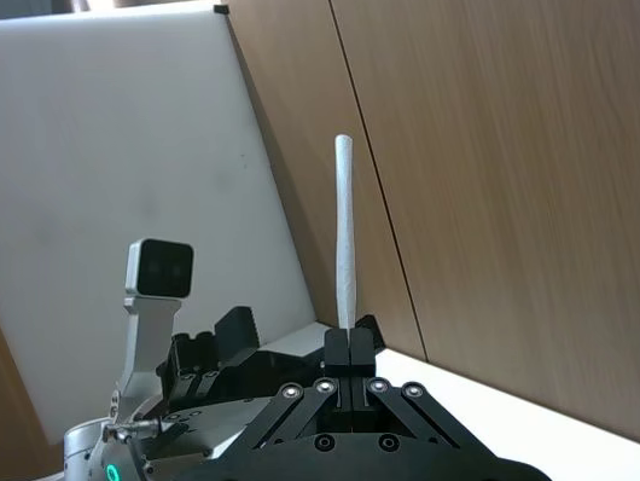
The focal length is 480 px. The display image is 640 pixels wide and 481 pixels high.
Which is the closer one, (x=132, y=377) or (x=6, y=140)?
(x=132, y=377)

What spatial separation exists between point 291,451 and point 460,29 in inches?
18.44

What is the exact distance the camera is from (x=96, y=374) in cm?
84.4

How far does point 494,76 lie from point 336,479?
441 millimetres

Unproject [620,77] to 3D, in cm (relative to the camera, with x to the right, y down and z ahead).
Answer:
(22.8, -12.4, 35.7)

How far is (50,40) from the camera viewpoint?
799mm

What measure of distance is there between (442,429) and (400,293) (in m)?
0.603

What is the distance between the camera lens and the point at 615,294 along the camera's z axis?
16.60 inches

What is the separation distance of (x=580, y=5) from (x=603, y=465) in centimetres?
40.0

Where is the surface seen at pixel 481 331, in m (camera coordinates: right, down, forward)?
(0.202, 0.114, 0.596)

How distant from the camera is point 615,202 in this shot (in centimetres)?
39.3

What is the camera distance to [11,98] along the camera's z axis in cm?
77.4

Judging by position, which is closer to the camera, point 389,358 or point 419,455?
point 419,455

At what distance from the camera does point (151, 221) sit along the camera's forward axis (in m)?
0.886

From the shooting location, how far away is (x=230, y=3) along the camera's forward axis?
91.5 centimetres

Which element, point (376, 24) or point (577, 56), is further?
point (376, 24)

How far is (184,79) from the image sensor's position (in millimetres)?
910

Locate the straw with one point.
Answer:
(345, 226)
